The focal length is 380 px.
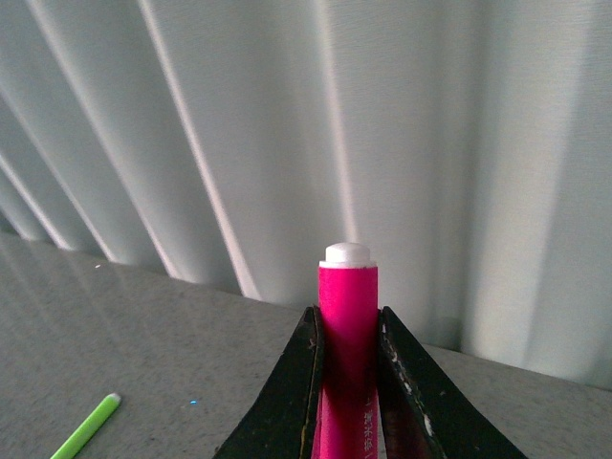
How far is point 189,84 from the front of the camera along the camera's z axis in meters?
0.34

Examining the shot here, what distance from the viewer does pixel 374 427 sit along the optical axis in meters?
0.09

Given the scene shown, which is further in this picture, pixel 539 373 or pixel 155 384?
pixel 155 384

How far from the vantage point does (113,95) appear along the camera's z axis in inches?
15.97

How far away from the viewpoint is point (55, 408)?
0.42 meters

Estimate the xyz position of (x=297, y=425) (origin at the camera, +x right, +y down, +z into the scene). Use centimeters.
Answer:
(-0.1, 3.0, 6.0)

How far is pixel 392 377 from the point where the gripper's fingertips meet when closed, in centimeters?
2.9

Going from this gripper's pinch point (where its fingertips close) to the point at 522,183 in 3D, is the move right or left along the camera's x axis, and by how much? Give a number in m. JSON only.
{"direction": "right", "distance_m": 0.146}

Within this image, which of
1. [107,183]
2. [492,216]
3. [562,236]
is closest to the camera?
[562,236]

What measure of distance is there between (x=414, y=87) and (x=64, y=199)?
22.77 inches

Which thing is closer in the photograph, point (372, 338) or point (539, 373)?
point (372, 338)

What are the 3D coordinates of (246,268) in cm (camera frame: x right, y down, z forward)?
(-7.4, 4.2, 46.9)

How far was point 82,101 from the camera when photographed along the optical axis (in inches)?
16.59

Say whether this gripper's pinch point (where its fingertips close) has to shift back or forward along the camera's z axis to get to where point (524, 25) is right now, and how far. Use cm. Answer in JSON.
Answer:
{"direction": "forward", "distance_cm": 12.6}

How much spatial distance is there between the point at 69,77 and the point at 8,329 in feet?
1.27

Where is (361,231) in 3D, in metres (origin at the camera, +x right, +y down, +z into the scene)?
(0.051, -0.002, 0.348)

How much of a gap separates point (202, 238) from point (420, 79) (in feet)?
1.14

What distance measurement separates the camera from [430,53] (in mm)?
275

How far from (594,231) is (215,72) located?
12.95 inches

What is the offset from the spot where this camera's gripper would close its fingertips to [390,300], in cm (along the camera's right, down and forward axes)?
(8.2, 4.9, 30.7)

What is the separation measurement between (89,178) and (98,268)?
0.18m

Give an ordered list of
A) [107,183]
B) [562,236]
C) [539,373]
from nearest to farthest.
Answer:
[562,236] < [539,373] < [107,183]

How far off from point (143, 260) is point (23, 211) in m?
0.31

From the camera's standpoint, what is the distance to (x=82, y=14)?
0.36 meters

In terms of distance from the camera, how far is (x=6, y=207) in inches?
29.49

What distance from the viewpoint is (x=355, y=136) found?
11.55 inches

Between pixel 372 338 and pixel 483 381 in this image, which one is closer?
pixel 372 338
